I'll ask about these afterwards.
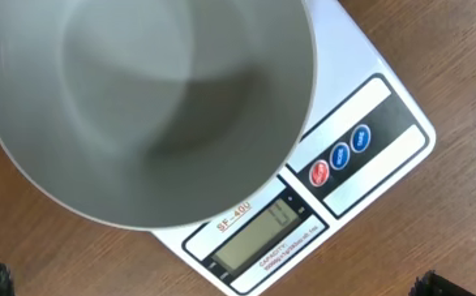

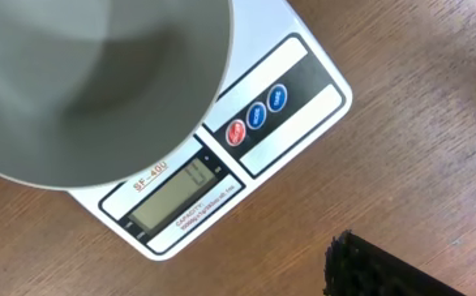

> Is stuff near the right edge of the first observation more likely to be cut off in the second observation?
no
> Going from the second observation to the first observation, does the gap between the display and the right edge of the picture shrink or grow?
shrink
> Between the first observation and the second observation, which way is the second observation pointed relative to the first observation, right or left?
right
